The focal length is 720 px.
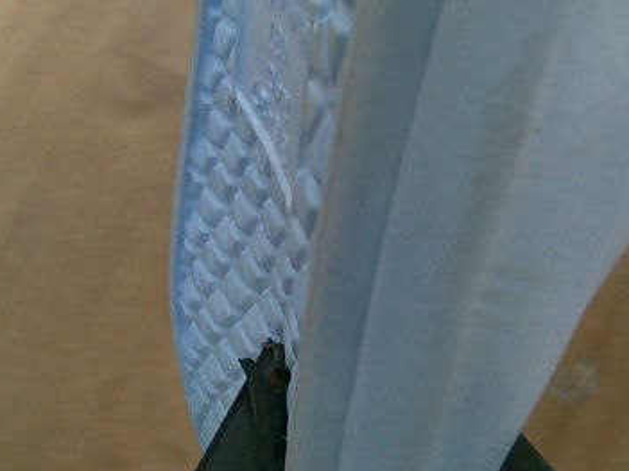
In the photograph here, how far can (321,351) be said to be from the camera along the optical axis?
0.064 meters

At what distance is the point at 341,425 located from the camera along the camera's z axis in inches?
2.50

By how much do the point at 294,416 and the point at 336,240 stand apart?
18 millimetres

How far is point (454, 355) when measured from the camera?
63 mm

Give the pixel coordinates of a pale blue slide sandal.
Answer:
(502, 129)

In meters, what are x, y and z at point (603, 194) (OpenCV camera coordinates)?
(0.026, -0.004, 0.065)

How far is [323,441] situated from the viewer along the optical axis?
0.065m

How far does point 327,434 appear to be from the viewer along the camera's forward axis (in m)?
0.064

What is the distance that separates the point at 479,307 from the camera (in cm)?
6.2

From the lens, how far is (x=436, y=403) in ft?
0.209

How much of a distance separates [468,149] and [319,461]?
0.031m

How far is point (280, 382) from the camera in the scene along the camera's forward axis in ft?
0.283

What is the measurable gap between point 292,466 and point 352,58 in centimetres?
4.0

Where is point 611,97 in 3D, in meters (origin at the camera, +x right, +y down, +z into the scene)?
(0.026, -0.012, 0.062)

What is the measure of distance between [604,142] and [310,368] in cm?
3.3
